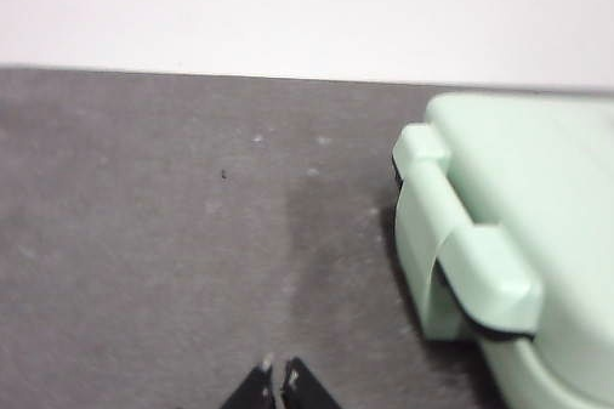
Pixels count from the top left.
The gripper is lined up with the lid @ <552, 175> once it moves 13.8 cm right and 0.6 cm up.
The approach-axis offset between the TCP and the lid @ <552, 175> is 17.3 cm.
